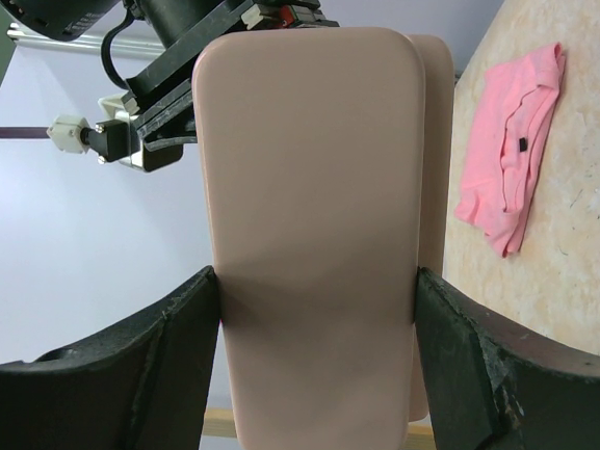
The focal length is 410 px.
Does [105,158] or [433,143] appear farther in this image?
[105,158]

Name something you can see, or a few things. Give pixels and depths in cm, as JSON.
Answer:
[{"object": "pink oblong hard case", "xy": [312, 164], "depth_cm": 12.1}]

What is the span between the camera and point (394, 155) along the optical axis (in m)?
0.12

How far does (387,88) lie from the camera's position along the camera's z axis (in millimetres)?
114

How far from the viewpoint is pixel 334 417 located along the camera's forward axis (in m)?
0.15

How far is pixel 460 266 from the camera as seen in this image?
67.8 centimetres

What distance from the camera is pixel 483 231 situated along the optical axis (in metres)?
0.60

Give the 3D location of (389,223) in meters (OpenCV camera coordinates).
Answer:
(0.028, 0.000, 0.126)

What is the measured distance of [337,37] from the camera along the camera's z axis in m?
0.11

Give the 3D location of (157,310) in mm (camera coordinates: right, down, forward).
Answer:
(-36, 22, 105)

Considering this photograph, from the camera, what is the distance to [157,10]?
0.20 meters

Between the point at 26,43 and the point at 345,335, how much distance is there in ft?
3.36

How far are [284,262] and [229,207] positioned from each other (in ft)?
0.08

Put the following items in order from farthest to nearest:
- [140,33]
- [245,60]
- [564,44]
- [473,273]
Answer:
[140,33] → [473,273] → [564,44] → [245,60]

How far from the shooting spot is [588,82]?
0.39 meters

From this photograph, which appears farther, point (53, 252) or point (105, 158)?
point (53, 252)

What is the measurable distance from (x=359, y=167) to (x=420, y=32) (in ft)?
2.53

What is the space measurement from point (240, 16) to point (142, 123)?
0.08 metres
